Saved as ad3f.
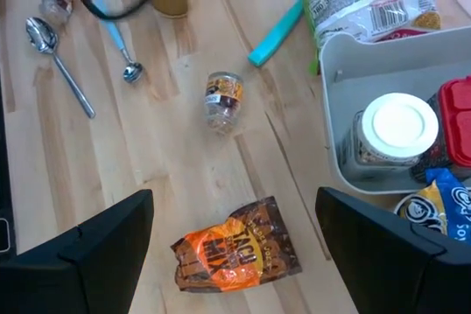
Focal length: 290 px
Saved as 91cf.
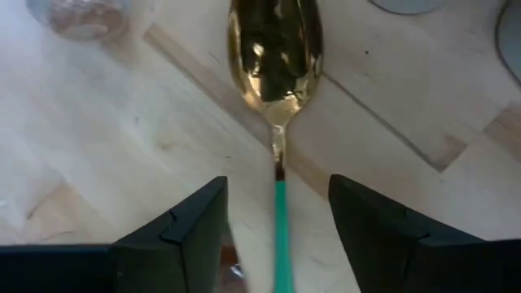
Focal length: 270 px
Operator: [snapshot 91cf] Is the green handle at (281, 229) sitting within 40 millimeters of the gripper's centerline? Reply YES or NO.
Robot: YES
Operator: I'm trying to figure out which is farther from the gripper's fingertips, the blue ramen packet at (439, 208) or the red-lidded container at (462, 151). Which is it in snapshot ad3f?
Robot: the red-lidded container
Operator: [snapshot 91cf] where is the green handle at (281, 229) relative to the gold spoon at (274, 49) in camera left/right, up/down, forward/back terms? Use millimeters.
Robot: 4 millimeters to the right / 80 millimeters down / 15 millimeters forward
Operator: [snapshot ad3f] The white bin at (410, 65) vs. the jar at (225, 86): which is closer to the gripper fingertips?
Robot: the jar
